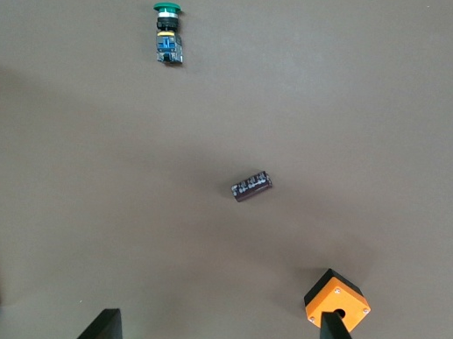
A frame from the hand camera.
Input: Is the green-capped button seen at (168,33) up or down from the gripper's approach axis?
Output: Up.
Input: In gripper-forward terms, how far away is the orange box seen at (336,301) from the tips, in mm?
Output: About 363 mm.
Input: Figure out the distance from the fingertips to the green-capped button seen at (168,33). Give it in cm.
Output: About 44.1 cm.
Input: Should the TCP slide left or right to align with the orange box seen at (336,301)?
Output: Right.
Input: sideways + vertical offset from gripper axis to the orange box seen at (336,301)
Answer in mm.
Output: Right: 158 mm / down: 152 mm.
